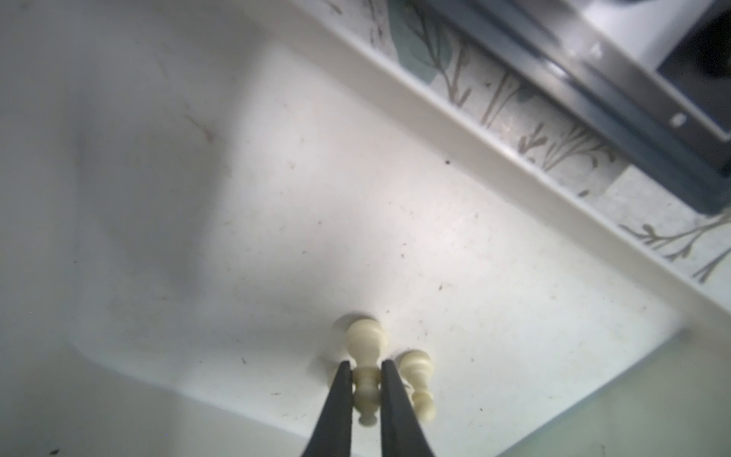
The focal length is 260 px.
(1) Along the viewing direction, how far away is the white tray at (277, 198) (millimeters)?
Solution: 89 mm
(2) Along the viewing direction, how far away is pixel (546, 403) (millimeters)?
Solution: 137 mm
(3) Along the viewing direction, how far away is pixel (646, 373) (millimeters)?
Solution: 122 mm
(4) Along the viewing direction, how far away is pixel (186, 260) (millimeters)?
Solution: 102 mm
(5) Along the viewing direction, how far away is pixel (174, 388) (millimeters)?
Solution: 138 mm
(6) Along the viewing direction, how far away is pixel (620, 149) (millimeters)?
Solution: 62 mm
